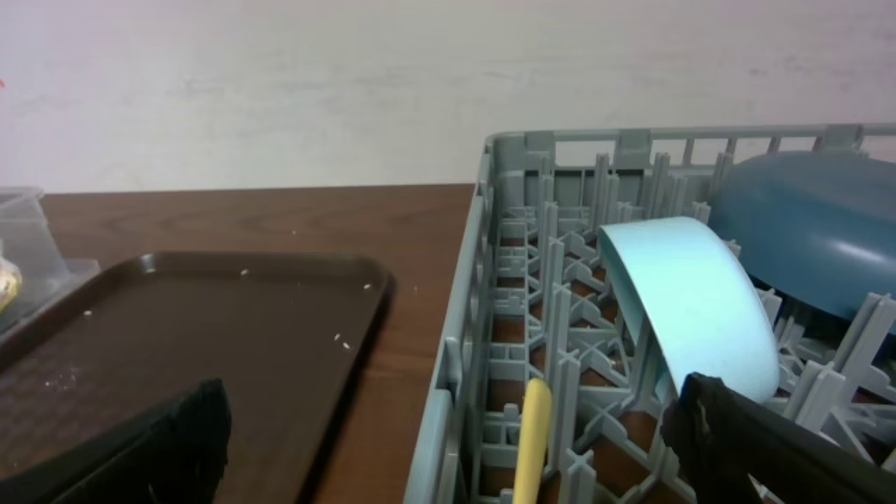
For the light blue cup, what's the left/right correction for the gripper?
right: 4.2 inches

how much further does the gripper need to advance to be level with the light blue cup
3.7 inches

